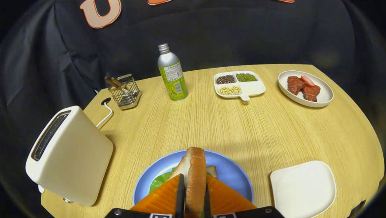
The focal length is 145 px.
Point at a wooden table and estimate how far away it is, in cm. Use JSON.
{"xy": [216, 124], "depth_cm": 34.9}
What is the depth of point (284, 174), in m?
0.21
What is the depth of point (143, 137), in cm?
35.7
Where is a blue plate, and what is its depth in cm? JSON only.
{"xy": [234, 173], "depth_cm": 23.0}
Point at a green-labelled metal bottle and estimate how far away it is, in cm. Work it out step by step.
Position in the image: (171, 73)
Edges: (160, 75), (182, 69)
Span in pixels = √((182 − 160)² + (75 − 69)²) = 23 px
Physical span ≈ 6.2 cm
Distance = focal length × physical span / span in pixels = 145 × 6.2 / 23 = 39.1 cm
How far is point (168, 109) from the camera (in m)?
0.43
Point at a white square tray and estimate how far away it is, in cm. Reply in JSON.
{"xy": [302, 189], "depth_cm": 17.3}
